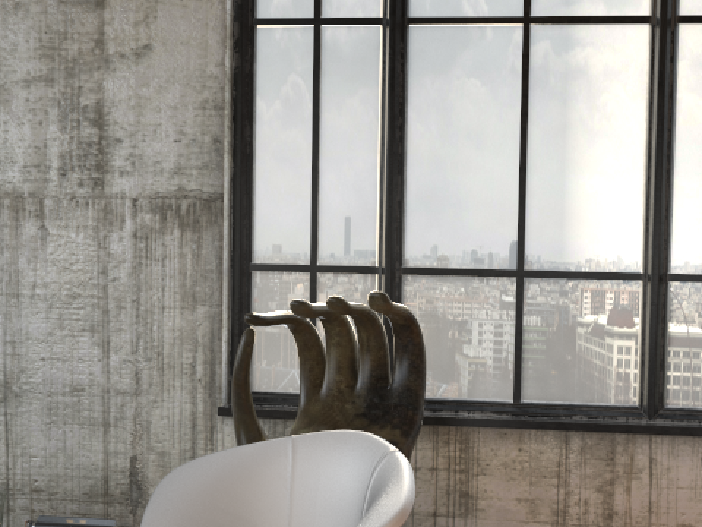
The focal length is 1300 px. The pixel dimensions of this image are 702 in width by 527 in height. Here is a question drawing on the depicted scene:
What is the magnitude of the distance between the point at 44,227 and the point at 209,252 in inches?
29.7

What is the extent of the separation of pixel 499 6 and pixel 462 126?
0.51 m

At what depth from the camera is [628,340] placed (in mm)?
5240

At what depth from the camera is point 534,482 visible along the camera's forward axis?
17.1 ft

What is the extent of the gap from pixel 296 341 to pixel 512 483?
1.07m

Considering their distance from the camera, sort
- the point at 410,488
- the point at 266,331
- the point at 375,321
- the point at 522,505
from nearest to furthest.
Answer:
the point at 410,488, the point at 375,321, the point at 522,505, the point at 266,331

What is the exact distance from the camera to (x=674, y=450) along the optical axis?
5.08 m

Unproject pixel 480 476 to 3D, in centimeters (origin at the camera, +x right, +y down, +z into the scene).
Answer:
(53, 88, 528)

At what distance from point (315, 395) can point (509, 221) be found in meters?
1.10

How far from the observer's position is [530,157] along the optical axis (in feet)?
17.6

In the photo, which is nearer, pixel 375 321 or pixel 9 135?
pixel 375 321

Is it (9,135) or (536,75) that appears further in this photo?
(9,135)

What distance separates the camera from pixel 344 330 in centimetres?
499

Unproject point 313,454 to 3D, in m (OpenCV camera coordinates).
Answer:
(-0.12, 0.63, 4.30)

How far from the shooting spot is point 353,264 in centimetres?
555

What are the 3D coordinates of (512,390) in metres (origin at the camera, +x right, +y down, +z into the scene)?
(0.67, 0.53, 5.36)

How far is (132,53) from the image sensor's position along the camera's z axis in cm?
571

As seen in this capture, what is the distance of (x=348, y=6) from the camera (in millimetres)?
5574

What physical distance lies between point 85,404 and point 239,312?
0.79 metres

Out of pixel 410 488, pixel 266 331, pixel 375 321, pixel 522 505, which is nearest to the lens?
pixel 410 488

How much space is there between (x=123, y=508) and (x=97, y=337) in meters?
0.75

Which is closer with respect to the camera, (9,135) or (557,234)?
(557,234)

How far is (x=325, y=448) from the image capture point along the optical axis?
14.1ft
